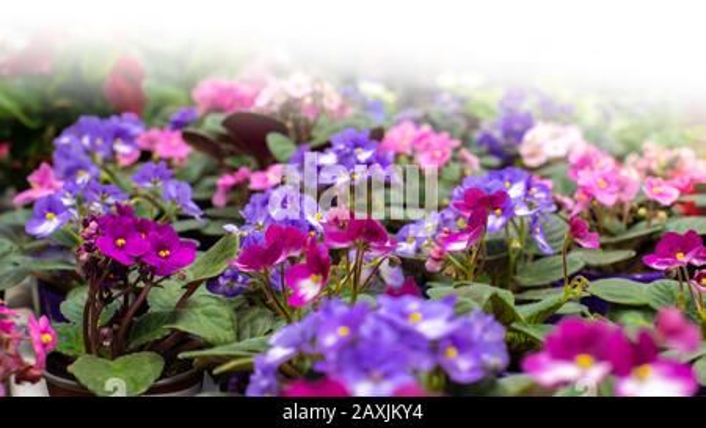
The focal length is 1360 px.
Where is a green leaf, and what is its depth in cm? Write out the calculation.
Location: (118, 373)
Opposite edges: (74, 375), (163, 367)
Span in the image = sqrt((163 - 74)**2 + (375 - 367)**2) = 89 px
Actual span ~ 5.7 cm
Distance = focal length * actual span / span in the image = 1360 * 5.7 / 89 = 87.1 cm
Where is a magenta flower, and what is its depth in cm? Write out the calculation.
Location: (578, 355)
Opposite edges: (523, 369), (628, 342)
Span in the image = sqrt((628 - 523)**2 + (369 - 342)**2) = 108 px
Actual span ~ 5.3 cm
Distance = focal length * actual span / span in the image = 1360 * 5.3 / 108 = 66.7 cm
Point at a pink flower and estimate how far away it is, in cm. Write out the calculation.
Location: (272, 248)
Opposite edges: (236, 267), (303, 232)
Span in the image = sqrt((303 - 236)**2 + (267 - 232)**2) = 76 px
Actual span ~ 4.7 cm
Distance = focal length * actual span / span in the image = 1360 * 4.7 / 76 = 84.1 cm
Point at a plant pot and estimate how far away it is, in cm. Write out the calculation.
Location: (157, 389)
Opposite edges: (47, 388), (203, 383)
Span in the image = sqrt((203 - 47)**2 + (388 - 383)**2) = 156 px
Actual span ~ 10.3 cm
Distance = focal length * actual span / span in the image = 1360 * 10.3 / 156 = 89.8 cm
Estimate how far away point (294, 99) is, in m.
1.33
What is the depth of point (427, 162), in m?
1.26
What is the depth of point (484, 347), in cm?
71.2
